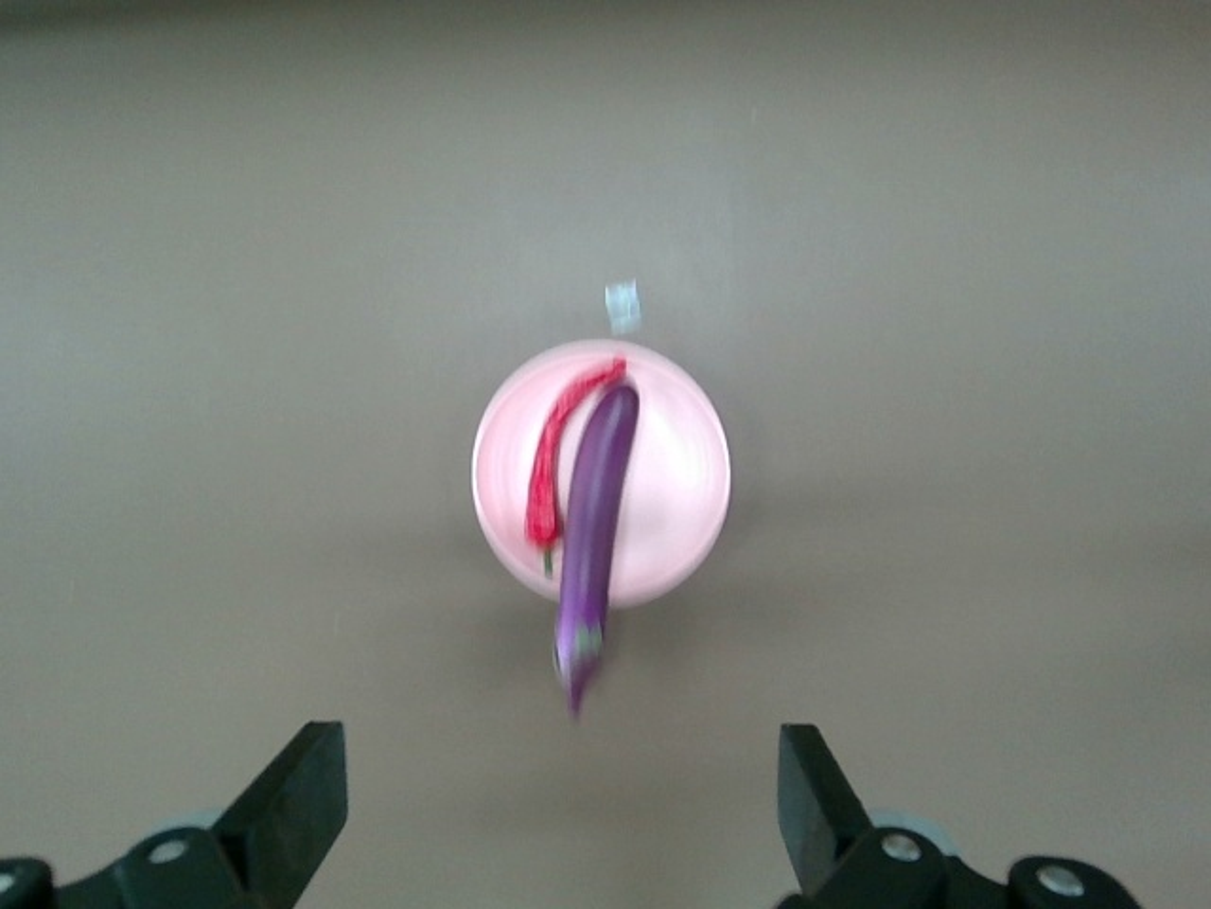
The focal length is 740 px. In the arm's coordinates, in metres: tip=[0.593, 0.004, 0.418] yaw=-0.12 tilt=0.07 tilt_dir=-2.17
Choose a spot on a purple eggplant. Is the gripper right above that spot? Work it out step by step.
Purple eggplant: at (598, 472)
Spot straight below the gripper: (614, 466)
Offset right in the picture ≈ -0.012 m
Offset up in the picture ≈ -0.003 m
Picture right, in the arm's axes = (cos(yaw), sin(yaw)) = (cos(-0.12), sin(-0.12)) = (0.993, -0.120)
Picture up, in the arm's axes = (-sin(yaw), cos(yaw)) = (0.120, 0.993)
Move = offset right · picture right + offset up · picture up = -0.012 · (0.993, -0.120) + (-0.003) · (0.120, 0.993) = (-0.012, -0.002) m
Goal = tip + move = (0.593, 0.004) + (-0.012, -0.002) = (0.581, 0.002) m
Distance to move = √((-0.012)² + (-0.002)²) = 0.012 m
Lined up (within 0.02 m)? 0.012 < 0.02, so yes
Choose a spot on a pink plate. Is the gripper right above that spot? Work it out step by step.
Pink plate: at (678, 474)
Spot straight below the gripper: (614, 466)
Offset right in the picture ≈ 0.050 m
Offset up in the picture ≈ -0.011 m
Picture right, in the arm's axes = (cos(yaw), sin(yaw)) = (cos(-0.12), sin(-0.12)) = (0.993, -0.120)
Picture up, in the arm's axes = (-sin(yaw), cos(yaw)) = (0.120, 0.993)
Move = offset right · picture right + offset up · picture up = 0.050 · (0.993, -0.120) + (-0.011) · (0.120, 0.993) = (0.048, -0.017) m
Goal = tip + move = (0.593, 0.004) + (0.048, -0.017) = (0.641, -0.013) m
Distance to move = √(0.048² + (-0.017)²) = 0.051 m
Lined up (within 0.02 m)? 0.051 ≥ 0.02, so no
